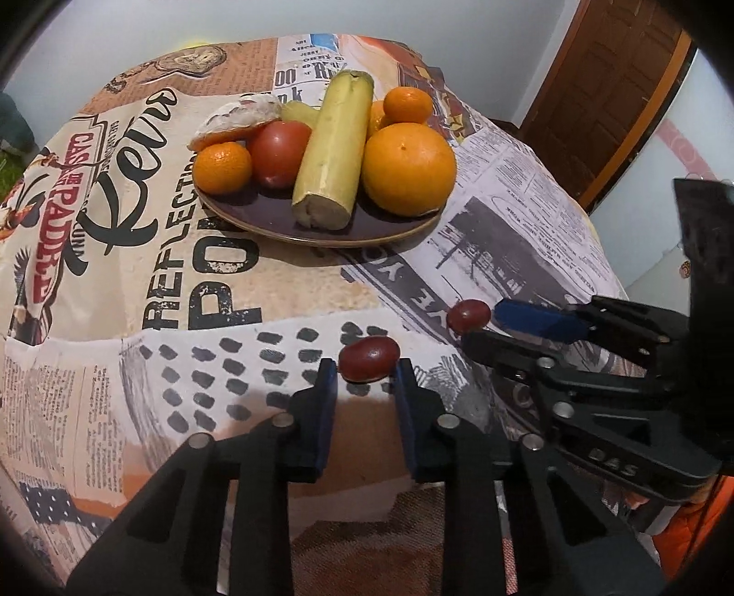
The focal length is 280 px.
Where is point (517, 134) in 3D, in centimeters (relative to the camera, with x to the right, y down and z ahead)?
(114.5, -123.5, 168.7)

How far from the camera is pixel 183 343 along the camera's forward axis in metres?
0.116

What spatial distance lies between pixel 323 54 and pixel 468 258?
0.420 meters

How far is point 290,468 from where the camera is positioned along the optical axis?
6.4cm

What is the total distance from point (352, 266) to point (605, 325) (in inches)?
5.98

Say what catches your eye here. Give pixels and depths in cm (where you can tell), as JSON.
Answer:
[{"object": "long yellow-green fruit", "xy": [333, 151], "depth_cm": 13.7}, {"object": "purple plate", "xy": [330, 238], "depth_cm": 15.0}, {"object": "brown door", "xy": [597, 91]}]

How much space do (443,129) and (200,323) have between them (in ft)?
1.051

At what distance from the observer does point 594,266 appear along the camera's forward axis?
218 millimetres

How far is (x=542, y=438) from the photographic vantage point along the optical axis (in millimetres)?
65

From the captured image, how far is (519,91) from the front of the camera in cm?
141.5

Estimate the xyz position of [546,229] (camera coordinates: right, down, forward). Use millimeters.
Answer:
(171, -63, 227)

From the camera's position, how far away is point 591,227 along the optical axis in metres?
0.264

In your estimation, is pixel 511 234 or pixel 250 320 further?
pixel 511 234

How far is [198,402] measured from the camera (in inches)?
4.15

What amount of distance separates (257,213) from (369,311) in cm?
8.6

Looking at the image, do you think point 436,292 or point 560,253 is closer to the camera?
point 436,292

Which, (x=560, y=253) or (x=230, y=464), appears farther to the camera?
(x=560, y=253)

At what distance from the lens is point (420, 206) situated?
16.3cm
